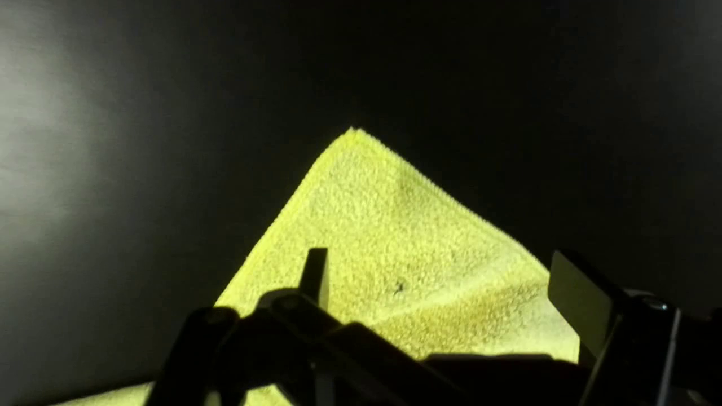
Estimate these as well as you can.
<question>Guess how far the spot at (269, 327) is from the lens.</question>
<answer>4.4 in</answer>
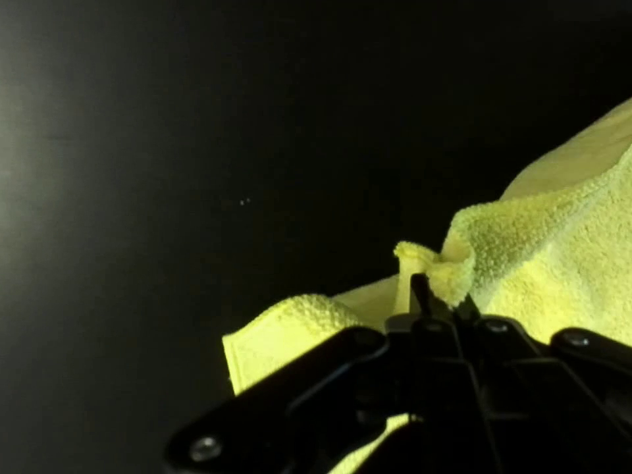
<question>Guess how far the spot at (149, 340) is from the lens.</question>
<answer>11.4 in</answer>
